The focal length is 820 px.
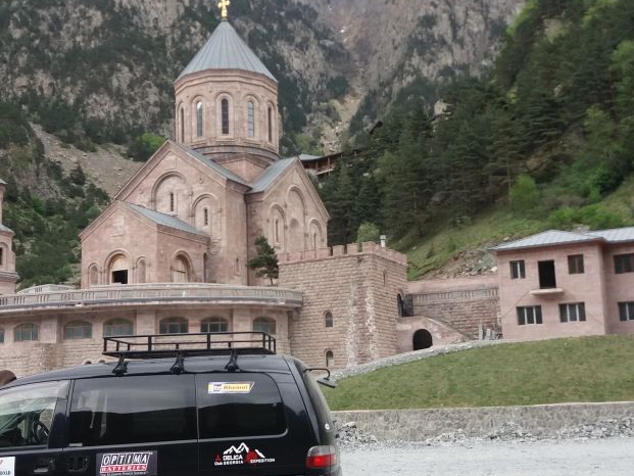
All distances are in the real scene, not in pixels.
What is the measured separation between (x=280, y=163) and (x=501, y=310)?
793 inches

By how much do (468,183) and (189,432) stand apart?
179 ft

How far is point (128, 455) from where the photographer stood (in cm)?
811

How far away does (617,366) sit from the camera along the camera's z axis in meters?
29.8

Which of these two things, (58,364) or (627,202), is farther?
(627,202)

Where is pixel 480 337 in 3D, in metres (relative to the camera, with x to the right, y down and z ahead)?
(8.04, 4.92, 40.53)

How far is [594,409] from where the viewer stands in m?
24.8

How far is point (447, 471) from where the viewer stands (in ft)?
59.4

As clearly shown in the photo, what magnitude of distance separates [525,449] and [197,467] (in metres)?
15.5

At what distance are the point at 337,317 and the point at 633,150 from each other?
25.1 meters

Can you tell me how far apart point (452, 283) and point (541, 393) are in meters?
15.7

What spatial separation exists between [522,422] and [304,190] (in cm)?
3127

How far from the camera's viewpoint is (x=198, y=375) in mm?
8354

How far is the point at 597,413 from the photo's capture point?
24.7 meters

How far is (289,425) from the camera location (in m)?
8.09

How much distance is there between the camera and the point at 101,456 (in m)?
8.11

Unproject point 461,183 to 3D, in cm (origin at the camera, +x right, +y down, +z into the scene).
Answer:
(1075, -404, 6148)

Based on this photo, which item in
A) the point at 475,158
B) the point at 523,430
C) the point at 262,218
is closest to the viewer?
the point at 523,430

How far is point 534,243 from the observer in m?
38.8

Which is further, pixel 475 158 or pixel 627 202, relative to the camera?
pixel 475 158

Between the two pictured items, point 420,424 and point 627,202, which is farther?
point 627,202

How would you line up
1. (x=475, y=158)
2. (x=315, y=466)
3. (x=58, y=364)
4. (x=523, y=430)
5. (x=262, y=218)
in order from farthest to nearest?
(x=475, y=158) > (x=262, y=218) > (x=58, y=364) > (x=523, y=430) > (x=315, y=466)

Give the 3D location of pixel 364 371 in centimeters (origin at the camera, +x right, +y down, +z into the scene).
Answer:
(211, 589, 3611)
